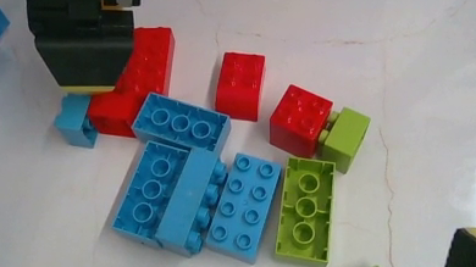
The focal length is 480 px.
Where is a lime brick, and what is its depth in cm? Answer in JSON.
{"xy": [306, 204], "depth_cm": 30.5}
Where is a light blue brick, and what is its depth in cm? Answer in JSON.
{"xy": [184, 223], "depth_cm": 29.2}
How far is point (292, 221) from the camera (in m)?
0.302
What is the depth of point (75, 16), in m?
0.285
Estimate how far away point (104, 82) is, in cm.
32.6
